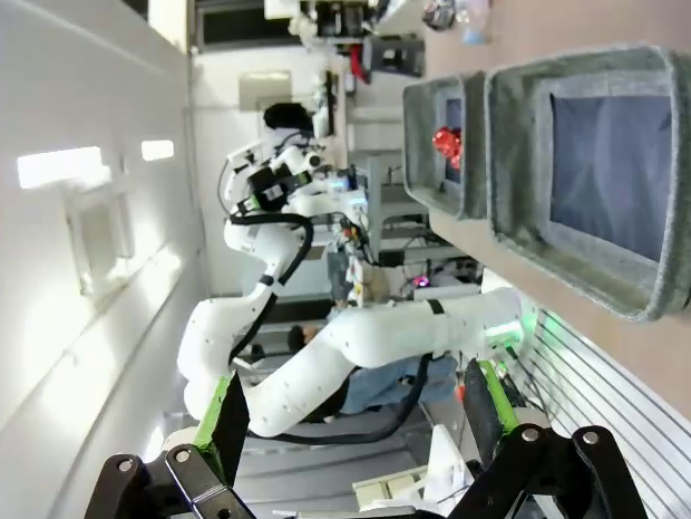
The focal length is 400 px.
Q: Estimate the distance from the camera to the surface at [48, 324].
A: 2087 mm.
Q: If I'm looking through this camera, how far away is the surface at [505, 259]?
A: 570 mm.
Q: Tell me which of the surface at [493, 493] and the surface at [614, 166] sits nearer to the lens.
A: The surface at [493, 493].
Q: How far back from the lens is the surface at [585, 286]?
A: 396 mm.
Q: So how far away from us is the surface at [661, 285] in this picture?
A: 249 mm.
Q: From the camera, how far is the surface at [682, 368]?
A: 276 mm.
